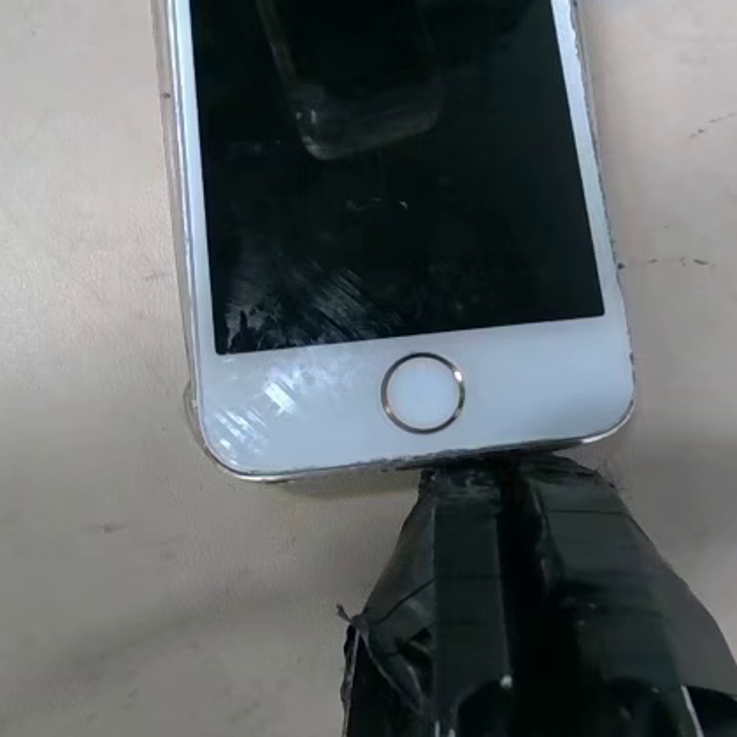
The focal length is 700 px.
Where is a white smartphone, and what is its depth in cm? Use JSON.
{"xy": [399, 285], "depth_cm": 8.9}
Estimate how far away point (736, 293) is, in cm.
10.3
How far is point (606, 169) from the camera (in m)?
0.104
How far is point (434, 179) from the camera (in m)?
0.091
